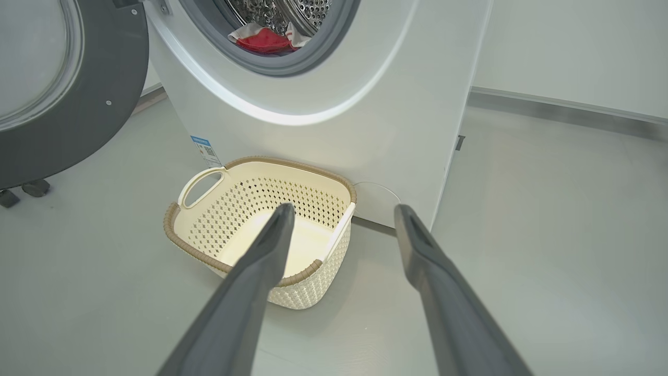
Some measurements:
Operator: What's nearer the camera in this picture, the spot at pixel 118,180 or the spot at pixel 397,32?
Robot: The spot at pixel 397,32
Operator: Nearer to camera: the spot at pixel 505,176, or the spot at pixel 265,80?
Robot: The spot at pixel 265,80
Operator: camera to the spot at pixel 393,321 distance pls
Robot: 417 mm
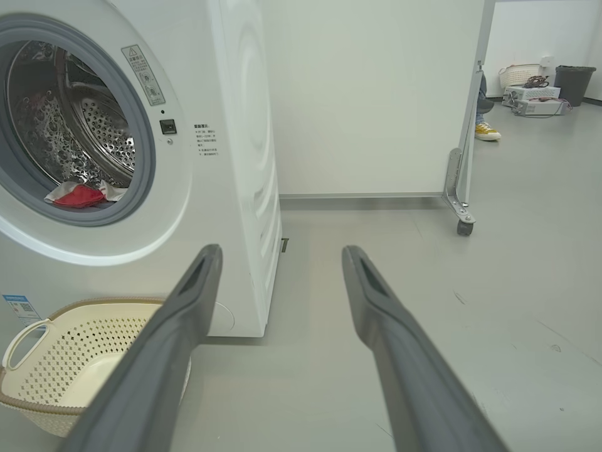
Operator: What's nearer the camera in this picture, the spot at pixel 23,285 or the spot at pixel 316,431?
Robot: The spot at pixel 316,431
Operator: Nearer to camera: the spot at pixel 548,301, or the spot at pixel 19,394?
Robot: The spot at pixel 19,394
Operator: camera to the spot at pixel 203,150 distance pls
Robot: 462 mm
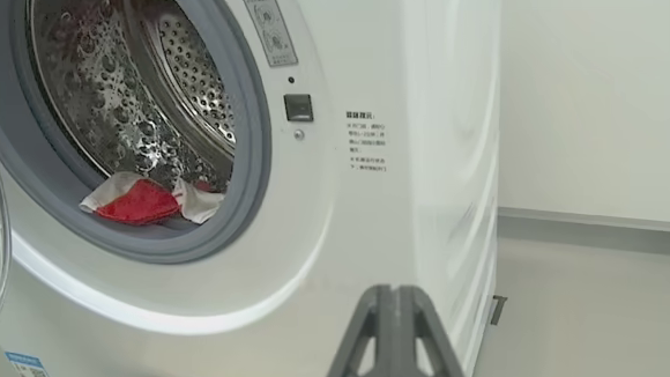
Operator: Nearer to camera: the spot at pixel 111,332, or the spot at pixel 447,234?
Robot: The spot at pixel 447,234
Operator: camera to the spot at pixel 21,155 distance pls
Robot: 626 mm
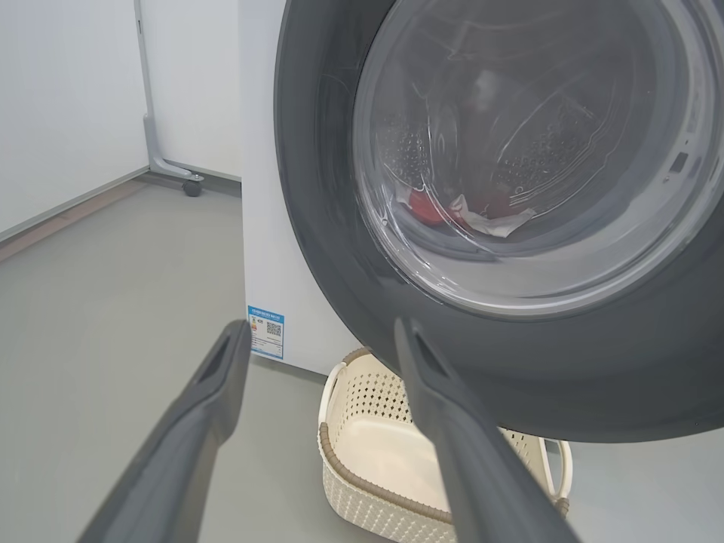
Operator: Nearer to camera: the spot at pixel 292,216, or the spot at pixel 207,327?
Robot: The spot at pixel 292,216
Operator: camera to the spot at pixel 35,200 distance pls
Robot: 773 mm
